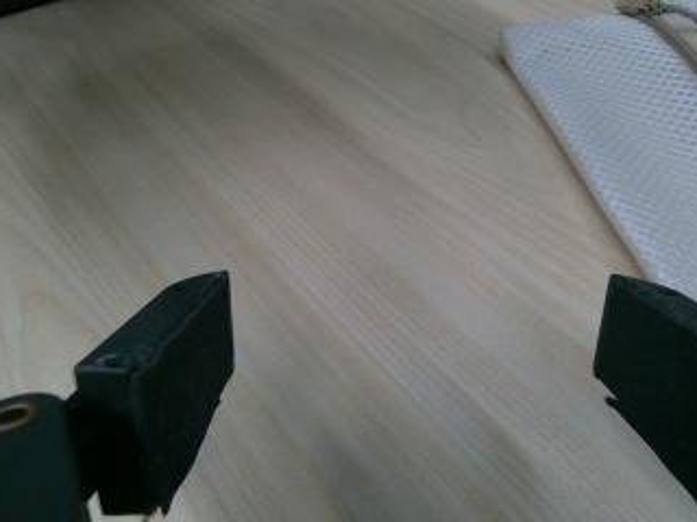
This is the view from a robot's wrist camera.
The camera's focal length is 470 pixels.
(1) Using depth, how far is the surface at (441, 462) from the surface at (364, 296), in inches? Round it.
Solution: Roughly 2 in.
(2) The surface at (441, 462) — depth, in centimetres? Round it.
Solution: Around 12 cm.
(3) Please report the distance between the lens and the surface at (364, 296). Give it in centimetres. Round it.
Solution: It's roughly 15 cm from the lens.
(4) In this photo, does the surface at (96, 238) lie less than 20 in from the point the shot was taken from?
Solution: yep
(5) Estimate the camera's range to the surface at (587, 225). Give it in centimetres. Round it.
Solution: Approximately 16 cm.
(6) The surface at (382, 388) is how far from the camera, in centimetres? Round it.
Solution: 13 cm.
